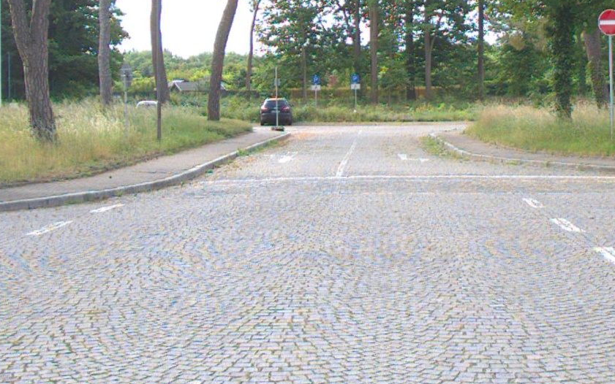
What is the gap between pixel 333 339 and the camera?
739 centimetres

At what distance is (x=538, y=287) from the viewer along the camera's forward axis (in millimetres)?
9323

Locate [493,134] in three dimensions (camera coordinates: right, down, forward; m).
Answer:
(6.02, -1.75, 37.95)

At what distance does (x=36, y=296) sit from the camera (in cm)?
951

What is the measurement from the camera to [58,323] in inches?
326

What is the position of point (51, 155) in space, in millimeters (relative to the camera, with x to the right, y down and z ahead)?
(-5307, -745, 24927)

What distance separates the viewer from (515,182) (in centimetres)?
2125

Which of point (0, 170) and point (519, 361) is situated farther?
point (0, 170)

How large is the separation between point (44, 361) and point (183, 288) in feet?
7.80

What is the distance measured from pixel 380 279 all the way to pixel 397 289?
475 millimetres

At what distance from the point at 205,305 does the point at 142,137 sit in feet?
75.5

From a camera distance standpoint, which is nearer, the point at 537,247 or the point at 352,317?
the point at 352,317

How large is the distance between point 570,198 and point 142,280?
29.9 ft

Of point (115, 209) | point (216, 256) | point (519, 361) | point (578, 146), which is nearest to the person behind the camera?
point (519, 361)

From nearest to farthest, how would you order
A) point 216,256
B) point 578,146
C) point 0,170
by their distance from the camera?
point 216,256 < point 0,170 < point 578,146

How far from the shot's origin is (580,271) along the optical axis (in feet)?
33.1

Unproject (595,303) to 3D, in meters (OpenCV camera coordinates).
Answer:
(2.10, 0.78, 8.60)

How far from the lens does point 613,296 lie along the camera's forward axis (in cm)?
891

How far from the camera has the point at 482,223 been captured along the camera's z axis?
46.4 ft

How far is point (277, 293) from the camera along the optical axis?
9232 millimetres

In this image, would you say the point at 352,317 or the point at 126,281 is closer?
the point at 352,317

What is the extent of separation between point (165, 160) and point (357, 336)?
21.5 m

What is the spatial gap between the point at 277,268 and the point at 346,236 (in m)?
2.27
